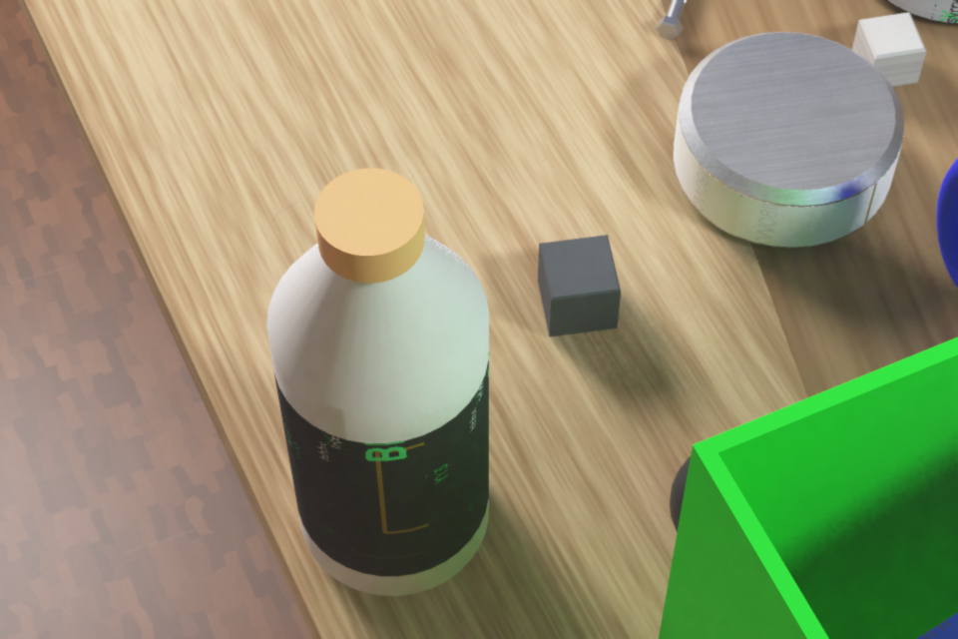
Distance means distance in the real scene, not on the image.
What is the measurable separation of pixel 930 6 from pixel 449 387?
1.093ft

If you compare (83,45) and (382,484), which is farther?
(83,45)

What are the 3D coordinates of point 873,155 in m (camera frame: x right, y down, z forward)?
(0.146, -0.061, 0.712)

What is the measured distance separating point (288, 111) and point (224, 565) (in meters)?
0.889

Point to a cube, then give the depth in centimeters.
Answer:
(579,286), 69.1 centimeters

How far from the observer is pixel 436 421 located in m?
0.565

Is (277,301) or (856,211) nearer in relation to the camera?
(277,301)

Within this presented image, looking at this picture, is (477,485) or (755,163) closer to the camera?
(477,485)

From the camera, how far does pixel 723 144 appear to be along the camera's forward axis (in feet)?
2.345

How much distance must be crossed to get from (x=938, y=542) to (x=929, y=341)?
0.588ft

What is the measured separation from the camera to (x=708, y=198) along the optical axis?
0.724 meters

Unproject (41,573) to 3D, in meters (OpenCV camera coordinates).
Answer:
(-0.364, 0.211, 1.596)

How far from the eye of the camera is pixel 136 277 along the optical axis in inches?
69.40

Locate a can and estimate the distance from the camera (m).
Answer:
[787, 139], 0.716 m

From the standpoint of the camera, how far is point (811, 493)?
1.549ft

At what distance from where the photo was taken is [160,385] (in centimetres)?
169.8

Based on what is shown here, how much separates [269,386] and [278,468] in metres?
0.034

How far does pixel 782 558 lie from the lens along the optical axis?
49.9cm

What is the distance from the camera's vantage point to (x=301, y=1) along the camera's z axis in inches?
31.62
